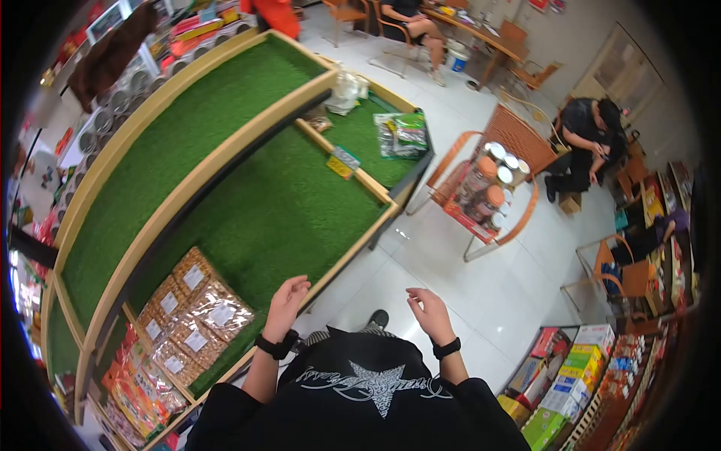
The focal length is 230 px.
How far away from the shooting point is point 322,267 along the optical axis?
2.638ft

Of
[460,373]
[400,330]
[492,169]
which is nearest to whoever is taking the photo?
[460,373]

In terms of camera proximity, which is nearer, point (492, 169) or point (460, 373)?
point (460, 373)

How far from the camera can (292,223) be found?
0.834 m

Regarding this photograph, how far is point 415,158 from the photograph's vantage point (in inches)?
41.80

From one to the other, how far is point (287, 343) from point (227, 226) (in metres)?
0.584

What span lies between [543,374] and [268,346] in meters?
1.799

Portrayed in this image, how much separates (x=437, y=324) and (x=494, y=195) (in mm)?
744

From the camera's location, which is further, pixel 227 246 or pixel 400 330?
pixel 400 330

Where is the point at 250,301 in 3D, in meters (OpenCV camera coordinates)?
(-0.388, 0.292, 0.731)

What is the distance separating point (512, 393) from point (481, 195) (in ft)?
4.680

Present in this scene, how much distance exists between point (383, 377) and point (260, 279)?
0.625m

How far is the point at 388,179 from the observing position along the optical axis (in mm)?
998

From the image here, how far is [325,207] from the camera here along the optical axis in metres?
0.868

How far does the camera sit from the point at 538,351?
3.635 feet

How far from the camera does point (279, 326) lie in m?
0.359

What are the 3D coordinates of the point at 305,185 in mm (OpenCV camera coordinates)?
(-204, -137, 876)

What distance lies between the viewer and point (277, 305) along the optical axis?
0.382 m

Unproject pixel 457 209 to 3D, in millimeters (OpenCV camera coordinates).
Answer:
(482, -54, 1047)

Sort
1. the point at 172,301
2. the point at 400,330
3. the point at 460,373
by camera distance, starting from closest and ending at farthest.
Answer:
the point at 460,373 < the point at 172,301 < the point at 400,330

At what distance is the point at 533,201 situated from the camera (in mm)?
932

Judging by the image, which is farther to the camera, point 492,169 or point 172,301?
point 492,169

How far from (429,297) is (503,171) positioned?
2.657ft
